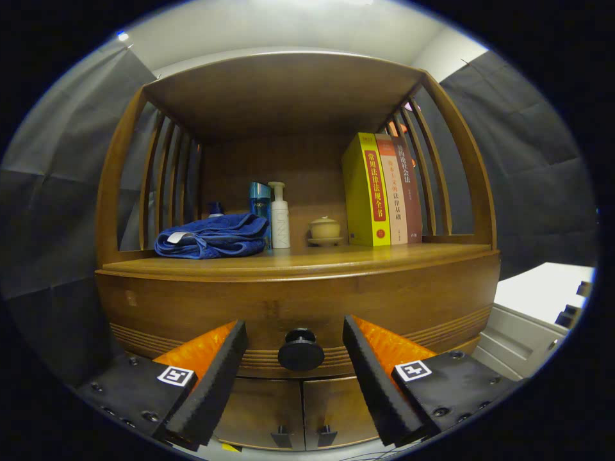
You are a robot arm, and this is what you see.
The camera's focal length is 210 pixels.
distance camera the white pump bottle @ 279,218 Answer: Around 498 millimeters.
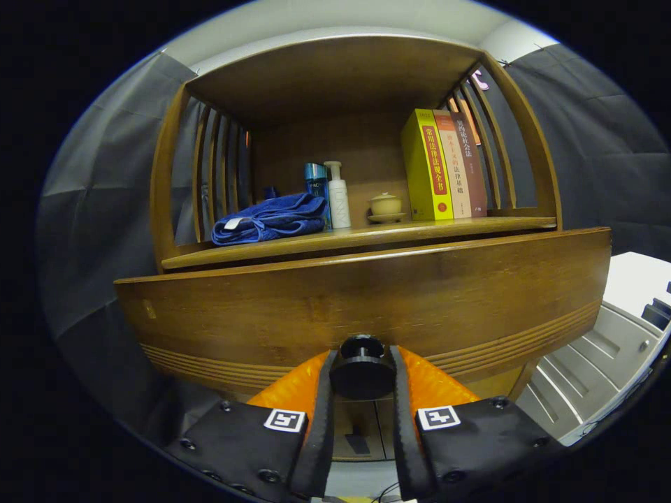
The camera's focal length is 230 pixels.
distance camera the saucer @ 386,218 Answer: Around 485 millimeters.
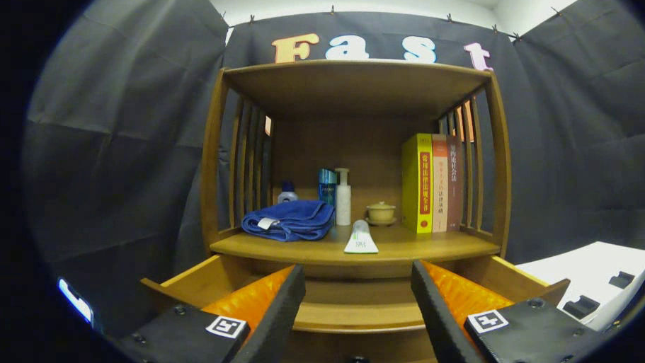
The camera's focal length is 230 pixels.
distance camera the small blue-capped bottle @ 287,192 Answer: Around 667 millimeters.
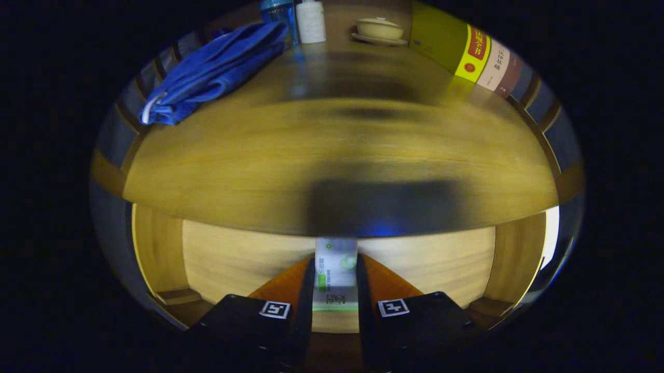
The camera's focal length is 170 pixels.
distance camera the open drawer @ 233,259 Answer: Around 150 millimeters.
